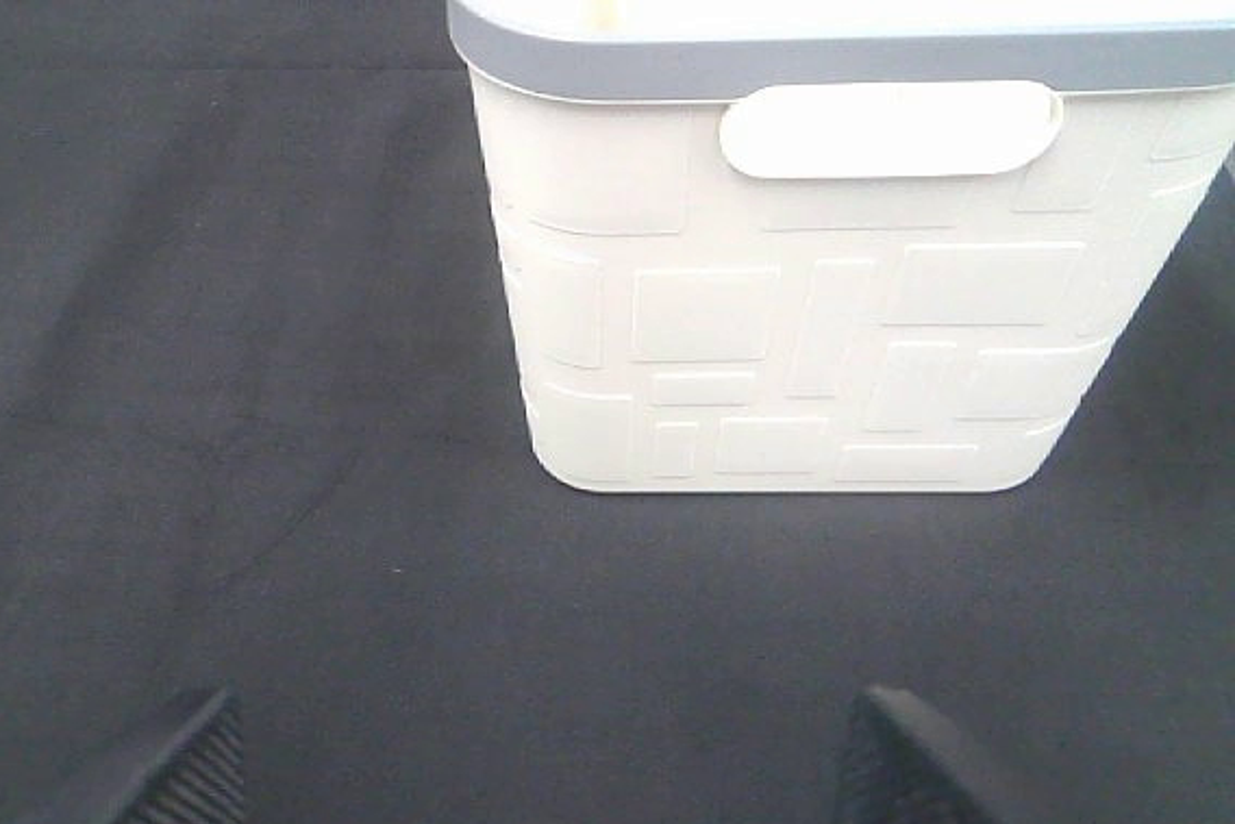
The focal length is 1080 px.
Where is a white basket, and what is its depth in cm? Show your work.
Pixel: (801, 327)
Opposite edges: (499, 246), (1175, 246)
Span in pixels = 1175 − 499 = 676 px
Real span ≈ 22.3 cm
Distance from the camera = focal length × real span ÷ span in pixels = 1080 × 22.3 ÷ 676 = 35.6 cm
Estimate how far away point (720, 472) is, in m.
0.47
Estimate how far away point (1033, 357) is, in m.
0.40
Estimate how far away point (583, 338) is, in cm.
39.7
